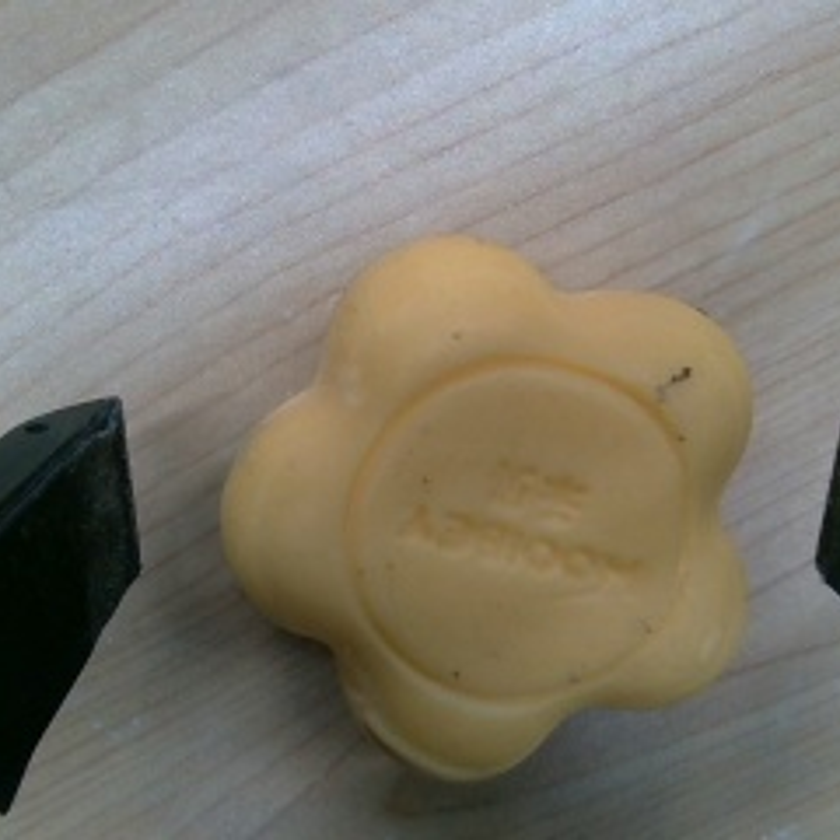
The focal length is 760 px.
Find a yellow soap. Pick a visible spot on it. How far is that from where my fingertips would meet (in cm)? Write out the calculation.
Where the fingertips would meet: at (464, 470), depth ≈ 11.4 cm
Yellow soap: at (474, 530), depth ≈ 8.2 cm
Ahead = object depth − fingertip depth = 8.2 − 11.4 = -3.2 cm
Right of the fingertips ≈ -0.2 cm
Down from the fingertips ≈ 0.4 cm
Straight-line distance = √(ahead² + right² + down²) = √((-3.2)² + (-0.2)² + 0.4²) = 3.2 cm
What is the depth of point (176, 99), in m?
0.11
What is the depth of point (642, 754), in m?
0.12
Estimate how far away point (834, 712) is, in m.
0.13
